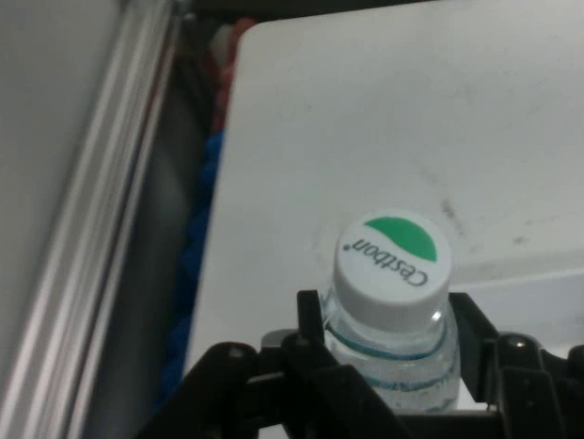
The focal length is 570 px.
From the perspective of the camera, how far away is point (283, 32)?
676 mm

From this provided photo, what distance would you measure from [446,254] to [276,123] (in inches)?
18.20

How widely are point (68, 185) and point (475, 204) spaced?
433 millimetres

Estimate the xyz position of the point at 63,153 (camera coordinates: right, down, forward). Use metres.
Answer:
(-0.257, -0.075, 0.643)

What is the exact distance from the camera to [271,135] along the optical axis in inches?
23.27

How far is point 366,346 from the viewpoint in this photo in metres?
0.16

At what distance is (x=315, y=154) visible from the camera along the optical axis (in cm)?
56.5

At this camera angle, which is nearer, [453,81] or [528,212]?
[528,212]

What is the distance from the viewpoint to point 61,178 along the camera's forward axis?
0.64m

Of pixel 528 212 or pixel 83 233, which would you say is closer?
pixel 528 212

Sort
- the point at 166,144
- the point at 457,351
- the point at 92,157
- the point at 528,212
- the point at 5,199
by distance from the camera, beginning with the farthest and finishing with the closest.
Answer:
the point at 166,144 → the point at 92,157 → the point at 5,199 → the point at 528,212 → the point at 457,351

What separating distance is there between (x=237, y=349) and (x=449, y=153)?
0.44 meters

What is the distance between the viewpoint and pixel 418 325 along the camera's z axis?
0.492 ft

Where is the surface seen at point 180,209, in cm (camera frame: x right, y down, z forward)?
(-16.8, -1.5, 85.2)

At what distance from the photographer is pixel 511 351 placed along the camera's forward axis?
0.13 metres

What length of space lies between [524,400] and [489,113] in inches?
18.99

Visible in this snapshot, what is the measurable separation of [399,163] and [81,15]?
0.44m

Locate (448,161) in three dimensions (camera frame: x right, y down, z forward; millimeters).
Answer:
(144, -53, 526)

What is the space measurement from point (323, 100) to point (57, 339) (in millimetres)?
354

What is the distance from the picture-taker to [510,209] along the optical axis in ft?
1.59

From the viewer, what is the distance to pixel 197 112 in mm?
905

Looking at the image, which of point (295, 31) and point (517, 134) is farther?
point (295, 31)

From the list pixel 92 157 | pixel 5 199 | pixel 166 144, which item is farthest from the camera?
pixel 166 144
